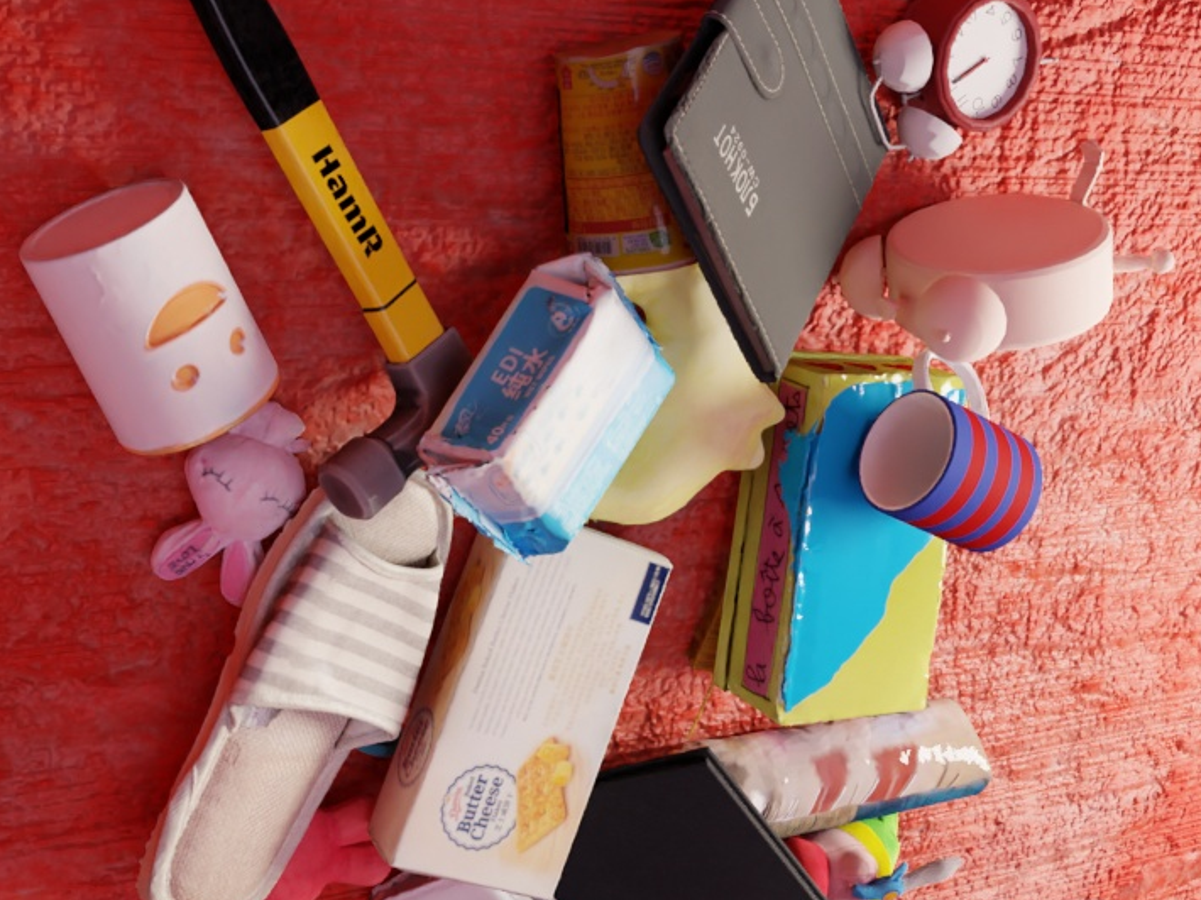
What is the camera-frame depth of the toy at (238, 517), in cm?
79.9
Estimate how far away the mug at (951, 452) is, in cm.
90.1
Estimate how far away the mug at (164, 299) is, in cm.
72.7
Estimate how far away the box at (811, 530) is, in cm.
96.2
